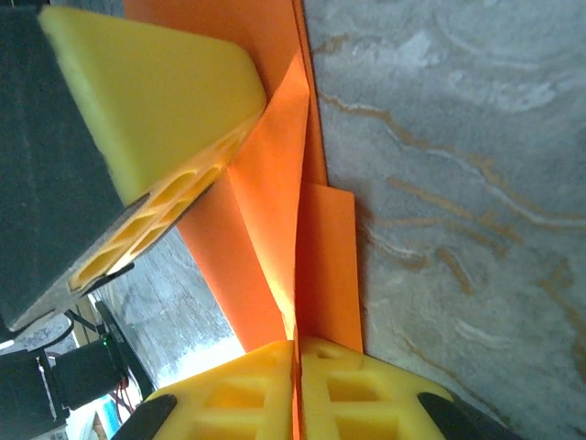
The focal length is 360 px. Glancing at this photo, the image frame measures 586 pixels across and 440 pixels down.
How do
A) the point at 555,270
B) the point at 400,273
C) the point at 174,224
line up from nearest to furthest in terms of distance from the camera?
the point at 555,270, the point at 400,273, the point at 174,224

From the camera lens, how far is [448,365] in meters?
0.06

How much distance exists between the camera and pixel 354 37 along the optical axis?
0.200 ft

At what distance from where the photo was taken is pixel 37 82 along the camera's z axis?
60 millimetres

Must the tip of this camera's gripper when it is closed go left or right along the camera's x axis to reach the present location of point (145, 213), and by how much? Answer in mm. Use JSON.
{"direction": "left", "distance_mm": 32}

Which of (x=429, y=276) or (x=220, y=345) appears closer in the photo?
(x=429, y=276)

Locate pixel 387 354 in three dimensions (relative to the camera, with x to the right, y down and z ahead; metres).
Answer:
(0.020, 0.028, 0.075)

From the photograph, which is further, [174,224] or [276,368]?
[174,224]

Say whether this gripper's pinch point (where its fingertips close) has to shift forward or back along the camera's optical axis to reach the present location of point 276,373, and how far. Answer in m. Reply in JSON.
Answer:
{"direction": "back", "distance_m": 0.021}

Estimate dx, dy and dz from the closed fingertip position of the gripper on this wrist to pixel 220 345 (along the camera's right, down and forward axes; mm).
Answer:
(-33, 19, 61)

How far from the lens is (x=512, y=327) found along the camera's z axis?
2.06 inches

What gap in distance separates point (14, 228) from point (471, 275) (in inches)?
3.08

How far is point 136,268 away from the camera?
0.820 feet

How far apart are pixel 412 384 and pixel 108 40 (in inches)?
3.25

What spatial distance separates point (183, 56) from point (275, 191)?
0.111ft

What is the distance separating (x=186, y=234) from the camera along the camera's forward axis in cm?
14.1

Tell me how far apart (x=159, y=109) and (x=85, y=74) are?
0.01m

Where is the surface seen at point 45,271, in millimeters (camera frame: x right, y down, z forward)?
(-45, 9, 64)

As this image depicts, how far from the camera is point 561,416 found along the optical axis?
1.97 inches

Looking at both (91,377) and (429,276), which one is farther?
(91,377)

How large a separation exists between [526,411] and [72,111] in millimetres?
87

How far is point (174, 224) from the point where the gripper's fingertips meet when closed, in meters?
0.05

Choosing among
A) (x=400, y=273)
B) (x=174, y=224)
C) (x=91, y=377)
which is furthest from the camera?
(x=91, y=377)

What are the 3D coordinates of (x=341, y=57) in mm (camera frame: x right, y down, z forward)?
(8, -29, 64)

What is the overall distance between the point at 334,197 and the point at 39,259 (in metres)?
0.06

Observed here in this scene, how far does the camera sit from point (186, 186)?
0.275 ft

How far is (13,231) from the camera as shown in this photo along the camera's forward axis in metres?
0.06
